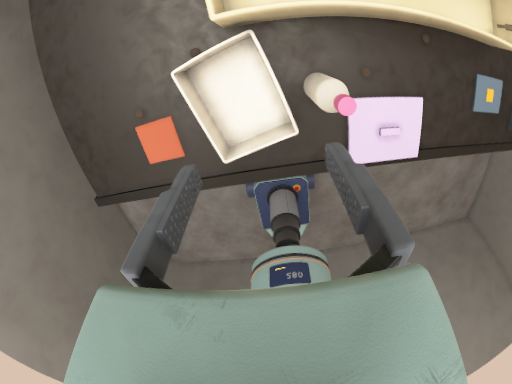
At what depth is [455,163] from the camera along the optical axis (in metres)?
1.38

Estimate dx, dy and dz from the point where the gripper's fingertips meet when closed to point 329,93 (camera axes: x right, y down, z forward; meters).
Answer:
(0.130, -0.161, 0.217)

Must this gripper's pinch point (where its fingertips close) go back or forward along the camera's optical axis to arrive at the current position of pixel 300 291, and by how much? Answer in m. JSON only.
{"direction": "back", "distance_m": 0.094}

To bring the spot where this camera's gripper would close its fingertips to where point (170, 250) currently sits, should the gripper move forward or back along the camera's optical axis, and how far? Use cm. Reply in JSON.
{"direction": "back", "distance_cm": 4.0}

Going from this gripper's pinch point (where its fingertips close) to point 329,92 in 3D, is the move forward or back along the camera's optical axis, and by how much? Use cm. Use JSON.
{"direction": "forward", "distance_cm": 21.7}

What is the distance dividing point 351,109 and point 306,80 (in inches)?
7.98

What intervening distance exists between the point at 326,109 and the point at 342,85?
5.8 centimetres

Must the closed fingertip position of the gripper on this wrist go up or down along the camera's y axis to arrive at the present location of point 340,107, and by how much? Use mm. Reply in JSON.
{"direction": "up", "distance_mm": 120}

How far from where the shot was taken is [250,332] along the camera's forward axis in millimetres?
34

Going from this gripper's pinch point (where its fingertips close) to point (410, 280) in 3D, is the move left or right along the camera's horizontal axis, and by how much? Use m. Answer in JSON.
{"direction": "right", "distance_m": 0.028}

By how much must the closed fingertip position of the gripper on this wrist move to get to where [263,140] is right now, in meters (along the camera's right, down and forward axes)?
(0.016, -0.109, 0.391)

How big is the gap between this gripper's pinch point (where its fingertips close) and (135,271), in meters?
0.09

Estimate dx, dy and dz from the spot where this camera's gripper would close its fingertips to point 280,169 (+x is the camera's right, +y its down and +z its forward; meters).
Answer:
(0.069, -0.048, 0.499)

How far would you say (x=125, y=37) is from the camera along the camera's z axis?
40.3 cm

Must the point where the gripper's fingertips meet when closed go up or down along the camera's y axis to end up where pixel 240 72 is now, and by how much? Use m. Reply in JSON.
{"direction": "up", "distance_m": 0.273}

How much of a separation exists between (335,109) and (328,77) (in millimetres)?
82

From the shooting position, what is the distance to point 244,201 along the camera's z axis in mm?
1681

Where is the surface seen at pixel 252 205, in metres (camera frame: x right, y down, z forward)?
(-0.027, 0.106, 1.703)

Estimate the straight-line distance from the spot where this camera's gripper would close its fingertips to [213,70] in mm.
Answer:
451

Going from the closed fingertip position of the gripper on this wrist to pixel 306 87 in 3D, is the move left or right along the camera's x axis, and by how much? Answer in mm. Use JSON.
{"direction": "right", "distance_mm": 115}
